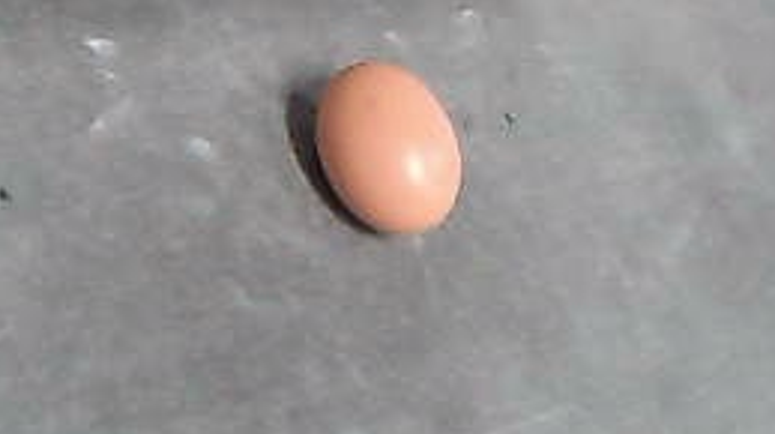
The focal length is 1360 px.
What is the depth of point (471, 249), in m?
0.471
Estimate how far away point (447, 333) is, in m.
0.445
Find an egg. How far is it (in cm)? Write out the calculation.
Location: (384, 130)
Edge pixels: (349, 71), (428, 229)
Span in the image = √((428 − 349)² + (229 − 71)²) = 177 px
True span ≈ 5.7 cm
Distance from the camera = focal length × true span ÷ span in the image = 1360 × 5.7 ÷ 177 = 43.8 cm
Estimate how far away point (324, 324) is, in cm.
41.8
